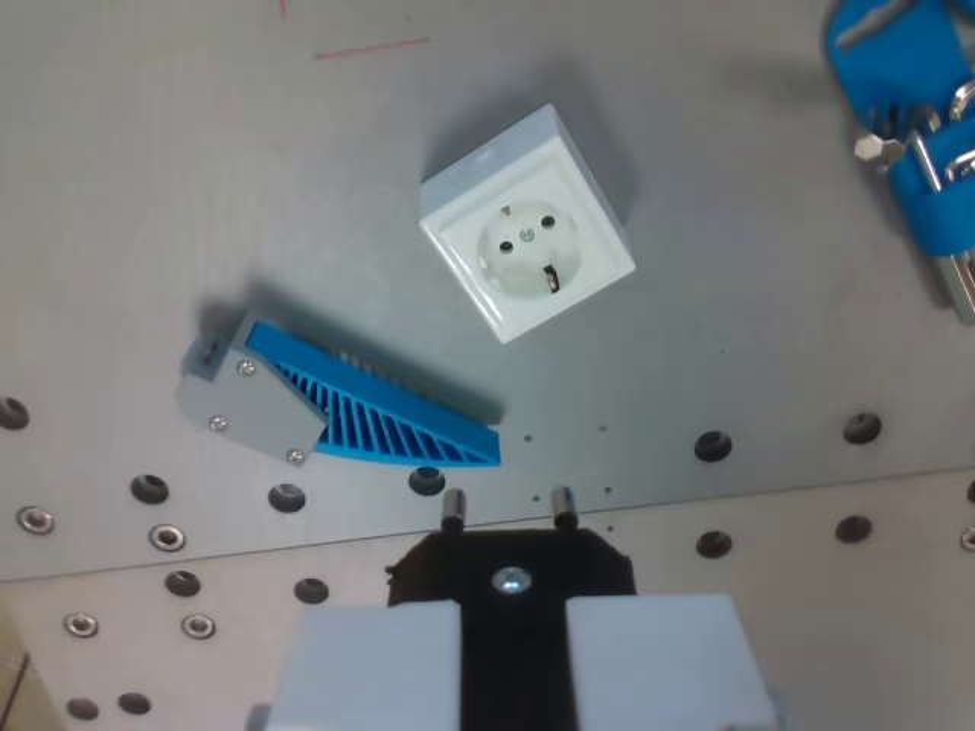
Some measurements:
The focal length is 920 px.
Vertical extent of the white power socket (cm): 5.2
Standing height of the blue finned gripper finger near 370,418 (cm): 3.5
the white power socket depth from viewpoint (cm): 35.3
